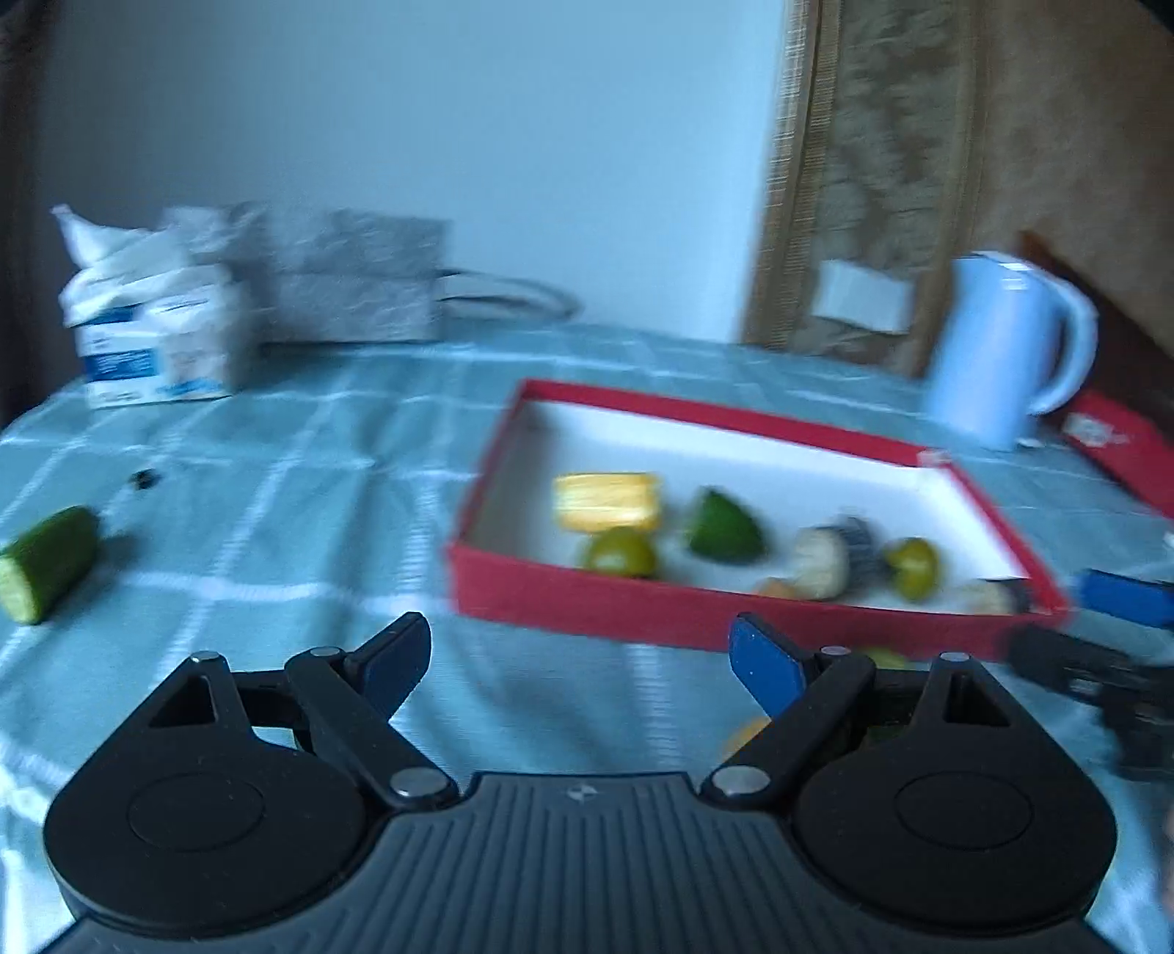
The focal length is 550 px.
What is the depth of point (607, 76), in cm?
60.8
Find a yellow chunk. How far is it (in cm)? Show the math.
Position in the image: (588, 501)
Edges: (555, 503), (660, 503)
Size in pixels = 660 - 555 = 105 px
True size: about 5.0 cm
Depth = focal length * true size / size in pixels = 550 * 5.0 / 105 = 26.2 cm
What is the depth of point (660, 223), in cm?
72.6
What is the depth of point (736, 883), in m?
0.04
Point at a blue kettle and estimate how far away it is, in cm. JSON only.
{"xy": [988, 392], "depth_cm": 51.9}
